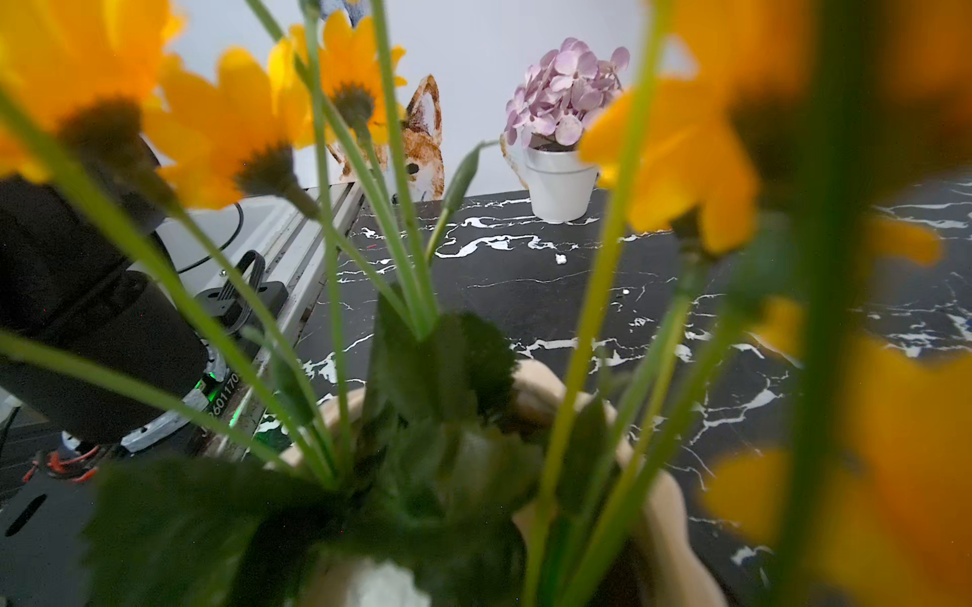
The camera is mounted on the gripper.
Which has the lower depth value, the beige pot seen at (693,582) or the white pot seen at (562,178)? beige pot
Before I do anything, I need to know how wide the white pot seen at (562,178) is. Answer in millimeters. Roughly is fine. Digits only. 55
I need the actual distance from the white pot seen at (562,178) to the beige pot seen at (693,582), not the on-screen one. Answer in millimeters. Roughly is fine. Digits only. 261
